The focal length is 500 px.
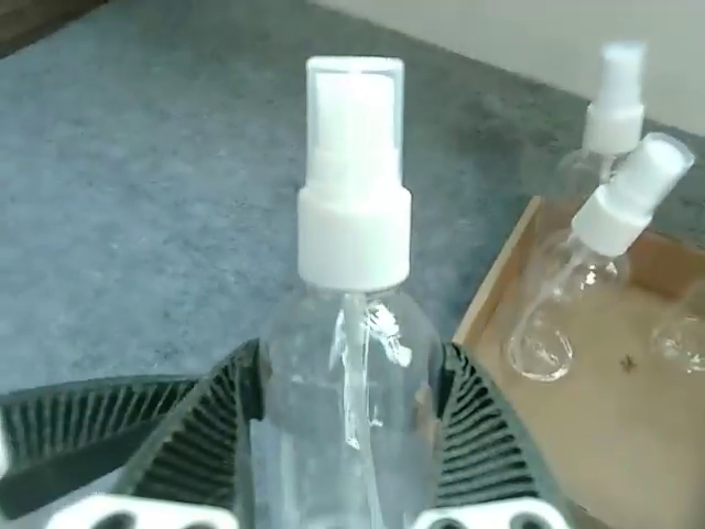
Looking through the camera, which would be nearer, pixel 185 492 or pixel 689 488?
pixel 185 492

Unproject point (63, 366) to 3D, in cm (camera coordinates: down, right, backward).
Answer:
(6.2, -18.5, -30.6)

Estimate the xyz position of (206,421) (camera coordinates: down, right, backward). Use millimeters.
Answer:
(30, -30, -94)

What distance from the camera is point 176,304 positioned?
32.5cm

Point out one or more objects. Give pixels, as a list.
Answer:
- clear bottle (350,332)

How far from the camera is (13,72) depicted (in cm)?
50.9

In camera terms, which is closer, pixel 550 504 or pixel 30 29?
pixel 550 504

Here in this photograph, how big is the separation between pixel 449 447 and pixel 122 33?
58.9 centimetres

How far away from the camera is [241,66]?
0.477 meters

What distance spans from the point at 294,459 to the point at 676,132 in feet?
1.280

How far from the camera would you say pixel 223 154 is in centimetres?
40.5

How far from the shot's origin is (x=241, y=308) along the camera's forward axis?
318 millimetres

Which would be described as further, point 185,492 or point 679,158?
point 679,158

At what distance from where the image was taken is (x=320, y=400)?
0.366ft

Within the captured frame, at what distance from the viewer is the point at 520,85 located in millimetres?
426

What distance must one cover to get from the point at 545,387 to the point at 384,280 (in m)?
0.201

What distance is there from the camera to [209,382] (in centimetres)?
10.4

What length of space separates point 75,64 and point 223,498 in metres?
0.558
